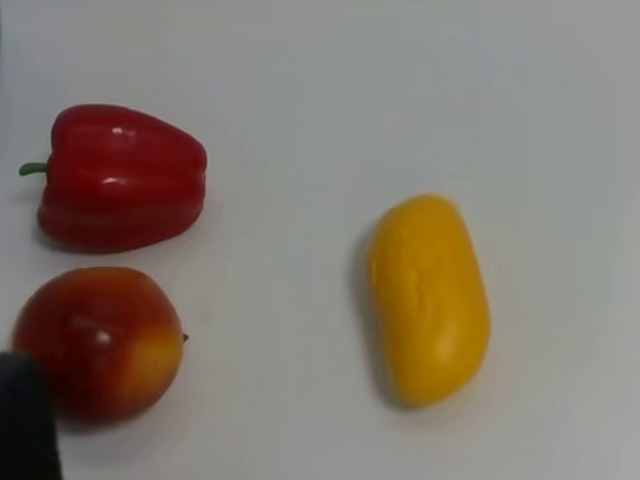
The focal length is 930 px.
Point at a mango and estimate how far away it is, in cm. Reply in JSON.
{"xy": [427, 300], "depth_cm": 47.1}
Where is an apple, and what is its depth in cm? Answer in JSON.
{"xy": [97, 343], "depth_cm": 43.5}
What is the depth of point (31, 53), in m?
0.646
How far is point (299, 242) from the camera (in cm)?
55.0
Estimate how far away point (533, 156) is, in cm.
58.8
